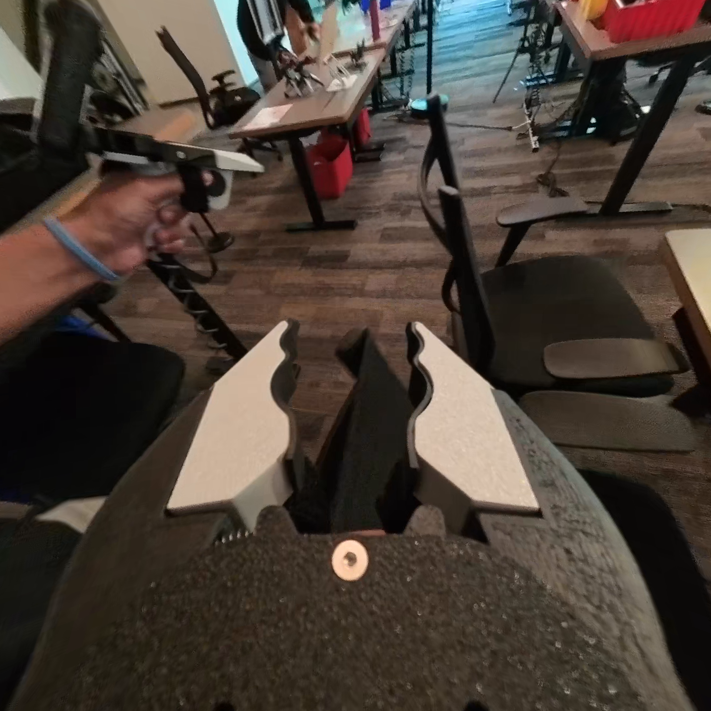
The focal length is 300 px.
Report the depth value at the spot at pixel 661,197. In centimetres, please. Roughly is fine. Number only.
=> 175
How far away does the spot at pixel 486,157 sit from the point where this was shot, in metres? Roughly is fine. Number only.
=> 2.41
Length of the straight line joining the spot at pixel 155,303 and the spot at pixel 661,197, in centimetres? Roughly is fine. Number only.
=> 332
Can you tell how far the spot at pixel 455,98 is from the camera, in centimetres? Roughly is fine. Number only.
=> 324
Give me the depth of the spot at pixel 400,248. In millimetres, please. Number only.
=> 1967
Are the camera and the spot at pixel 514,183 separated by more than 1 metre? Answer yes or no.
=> yes
